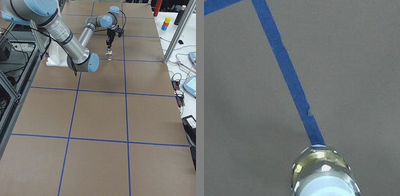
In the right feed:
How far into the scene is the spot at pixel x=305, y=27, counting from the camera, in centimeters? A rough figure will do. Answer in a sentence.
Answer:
The estimated depth of the spot at pixel x=305, y=27 from the camera is 28 cm.
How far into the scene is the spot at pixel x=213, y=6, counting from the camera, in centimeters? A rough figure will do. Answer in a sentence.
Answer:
The estimated depth of the spot at pixel x=213, y=6 from the camera is 28 cm.
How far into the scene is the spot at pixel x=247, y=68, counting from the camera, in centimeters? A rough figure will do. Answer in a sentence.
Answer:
The estimated depth of the spot at pixel x=247, y=68 from the camera is 28 cm.
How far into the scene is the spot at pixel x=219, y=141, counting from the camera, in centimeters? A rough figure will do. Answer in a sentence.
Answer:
The estimated depth of the spot at pixel x=219, y=141 from the camera is 29 cm.
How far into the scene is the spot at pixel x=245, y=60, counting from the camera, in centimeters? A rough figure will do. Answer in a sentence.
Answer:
The estimated depth of the spot at pixel x=245, y=60 from the camera is 28 cm.
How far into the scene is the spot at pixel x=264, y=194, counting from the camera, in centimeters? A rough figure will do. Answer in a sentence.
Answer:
The estimated depth of the spot at pixel x=264, y=194 from the camera is 29 cm.
